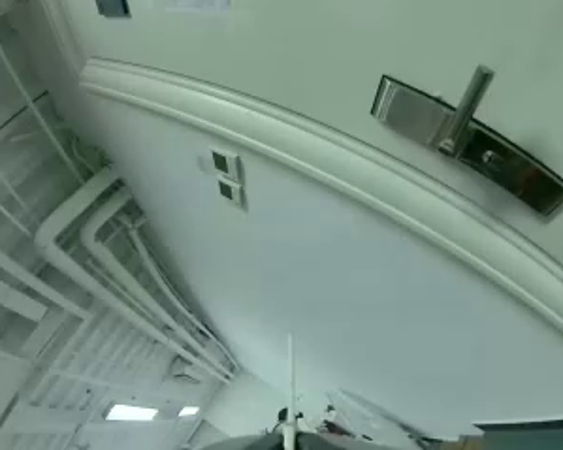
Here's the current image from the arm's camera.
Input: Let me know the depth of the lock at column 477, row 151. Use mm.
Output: 385mm
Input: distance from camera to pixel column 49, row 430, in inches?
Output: 59in
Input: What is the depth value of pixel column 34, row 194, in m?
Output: 1.23m
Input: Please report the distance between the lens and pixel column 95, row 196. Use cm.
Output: 121cm
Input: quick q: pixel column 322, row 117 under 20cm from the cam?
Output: no
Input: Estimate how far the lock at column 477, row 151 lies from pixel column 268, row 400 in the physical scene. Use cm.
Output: 455cm
